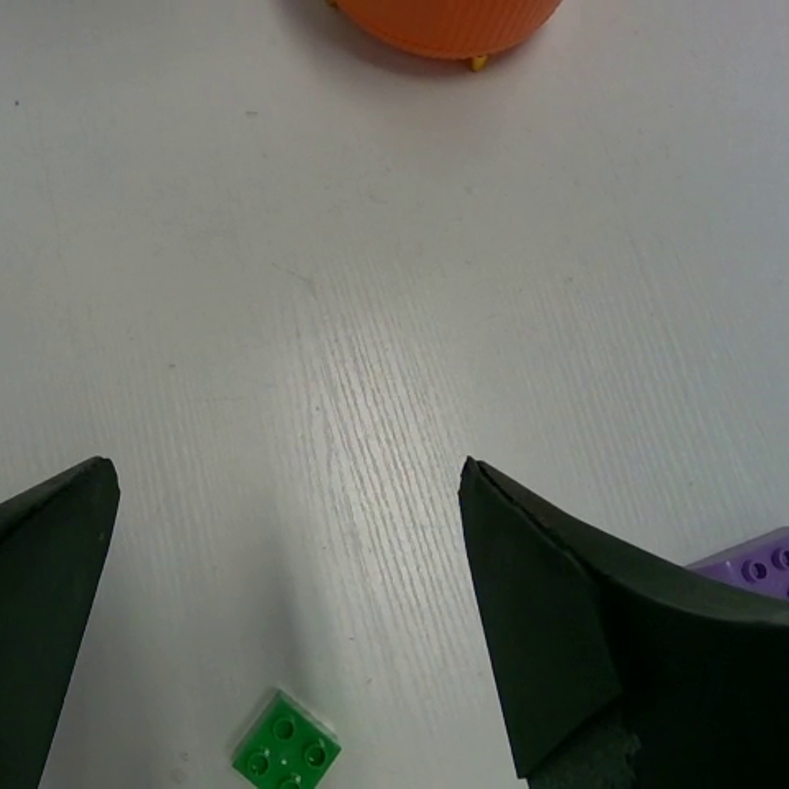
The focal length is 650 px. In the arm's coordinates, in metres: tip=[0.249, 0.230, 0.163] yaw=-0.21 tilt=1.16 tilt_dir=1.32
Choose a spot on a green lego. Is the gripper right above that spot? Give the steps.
Green lego: at (290, 752)
Spot straight below the gripper: (269, 528)
Error right in the picture ≈ 0.011 m
Error up in the picture ≈ -0.089 m
Picture right, in the arm's axes = (cos(yaw), sin(yaw)) = (cos(-0.21), sin(-0.21)) = (0.978, -0.208)
Picture up, in the arm's axes = (-sin(yaw), cos(yaw)) = (0.208, 0.978)
Move = error right · picture right + error up · picture up = 0.011 · (0.978, -0.208) + (-0.089) · (0.208, 0.978) = (-0.008, -0.089) m
New position = tip + move = (0.249, 0.230) + (-0.008, -0.089) = (0.241, 0.141) m
Distance to move = √((-0.008)² + (-0.089)²) = 0.089 m
Lined up (within 0.02 m)? 0.089 ≥ 0.02, so no
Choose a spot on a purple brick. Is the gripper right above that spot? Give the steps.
Purple brick: at (771, 566)
Spot straight below the gripper: (269, 528)
Error right in the picture ≈ 0.225 m
Error up in the picture ≈ -0.015 m
Picture right, in the arm's axes = (cos(yaw), sin(yaw)) = (cos(-0.21), sin(-0.21)) = (0.978, -0.208)
Picture up, in the arm's axes = (-sin(yaw), cos(yaw)) = (0.208, 0.978)
Move = error right · picture right + error up · picture up = 0.225 · (0.978, -0.208) + (-0.015) · (0.208, 0.978) = (0.217, -0.061) m
New position = tip + move = (0.249, 0.230) + (0.217, -0.061) = (0.466, 0.169) m
Distance to move = √(0.217² + (-0.061)²) = 0.225 m
Lined up (within 0.02 m)? 0.225 ≥ 0.02, so no
